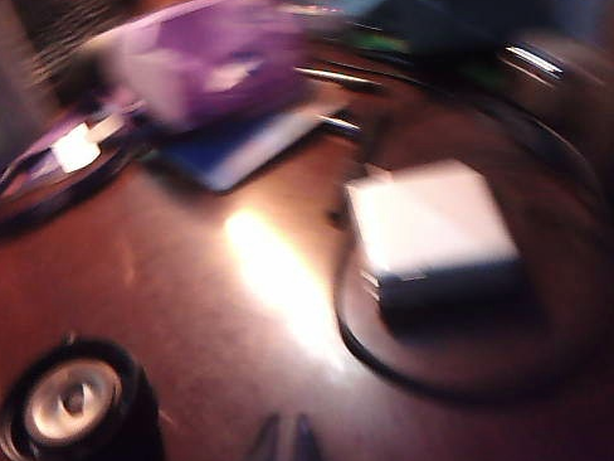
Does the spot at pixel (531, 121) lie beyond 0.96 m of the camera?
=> nope
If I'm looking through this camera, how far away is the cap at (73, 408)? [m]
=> 0.264
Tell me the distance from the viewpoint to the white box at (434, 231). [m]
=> 0.323
